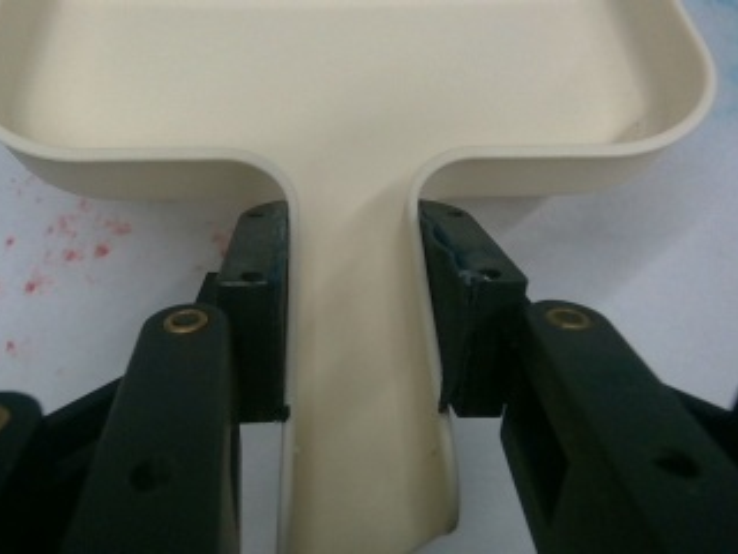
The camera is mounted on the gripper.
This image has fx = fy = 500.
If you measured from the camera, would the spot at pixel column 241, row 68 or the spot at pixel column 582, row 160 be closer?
The spot at pixel column 582, row 160

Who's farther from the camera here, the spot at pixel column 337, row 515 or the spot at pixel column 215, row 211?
The spot at pixel column 215, row 211

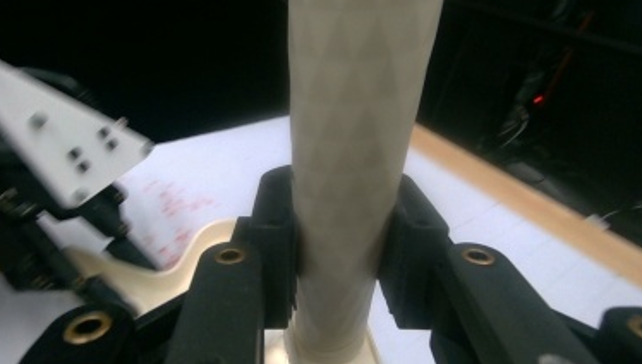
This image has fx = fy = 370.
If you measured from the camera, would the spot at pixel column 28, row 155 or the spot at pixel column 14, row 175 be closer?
The spot at pixel column 28, row 155

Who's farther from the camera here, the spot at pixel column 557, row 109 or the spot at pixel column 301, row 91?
The spot at pixel column 557, row 109

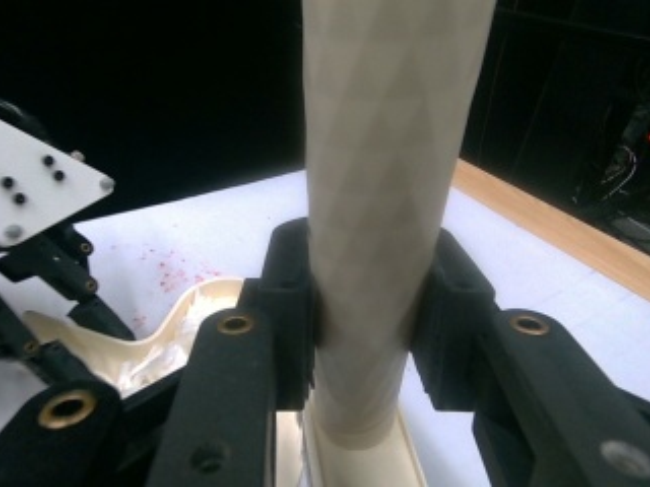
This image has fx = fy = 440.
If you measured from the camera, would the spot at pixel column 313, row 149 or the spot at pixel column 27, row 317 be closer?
The spot at pixel column 313, row 149

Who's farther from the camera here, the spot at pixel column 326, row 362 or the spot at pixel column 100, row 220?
The spot at pixel column 100, row 220

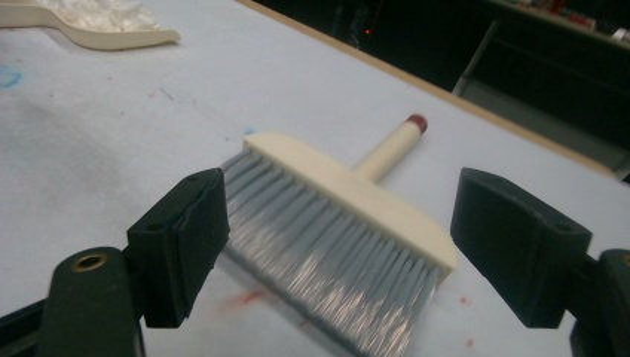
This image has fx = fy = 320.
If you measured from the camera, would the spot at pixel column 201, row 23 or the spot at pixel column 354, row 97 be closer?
The spot at pixel column 354, row 97

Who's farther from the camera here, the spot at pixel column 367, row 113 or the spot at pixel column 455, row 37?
The spot at pixel column 455, row 37

